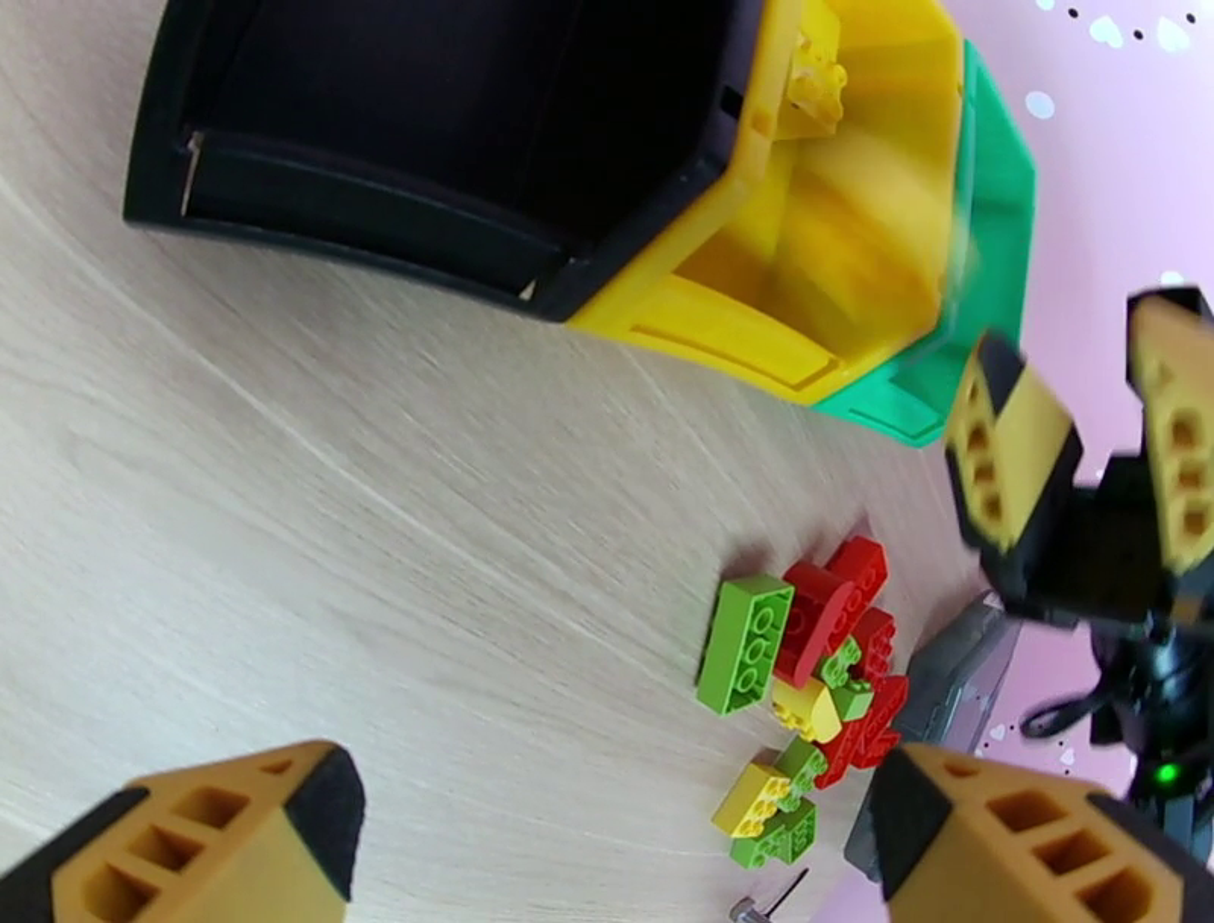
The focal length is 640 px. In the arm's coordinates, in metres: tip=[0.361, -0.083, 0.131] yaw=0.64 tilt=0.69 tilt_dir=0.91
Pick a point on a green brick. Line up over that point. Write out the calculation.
Green brick: at (751, 607)
Going straight down, the gripper lands at: (363, 536)
Gap right in the image ≈ 0.153 m
Gap up in the image ≈ -0.066 m
Image right, in the arm's axes = (cos(yaw), sin(yaw)) = (cos(0.64), sin(0.64)) = (0.802, 0.597)
Image up, in the arm's axes = (-sin(yaw), cos(yaw)) = (-0.597, 0.802)
Move = gap right × image right + gap up × image up = 0.153 × (0.802, 0.597) + (-0.066) × (-0.597, 0.802) = (0.162, 0.038) m
Goal = tip + move = (0.361, -0.083) + (0.162, 0.038) = (0.523, -0.045) m
Distance to move = √(0.162² + 0.038²) = 0.166 m
Lined up already (within 0.02 m)? 0.166 ≥ 0.02, so no
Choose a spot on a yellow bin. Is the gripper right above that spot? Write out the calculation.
Yellow bin: at (798, 274)
Going straight down, the gripper lands at: (363, 536)
Gap right in the image ≈ 0.173 m
Gap up in the image ≈ 0.077 m
Image right, in the arm's axes = (cos(yaw), sin(yaw)) = (cos(0.64), sin(0.64)) = (0.802, 0.597)
Image up, in the arm's axes = (-sin(yaw), cos(yaw)) = (-0.597, 0.802)
Move = gap right × image right + gap up × image up = 0.173 × (0.802, 0.597) + 0.077 × (-0.597, 0.802) = (0.093, 0.165) m
Goal = tip + move = (0.361, -0.083) + (0.093, 0.165) = (0.454, 0.082) m
Distance to move = √(0.093² + 0.165²) = 0.189 m
Lined up (within 0.02 m)? 0.189 ≥ 0.02, so no
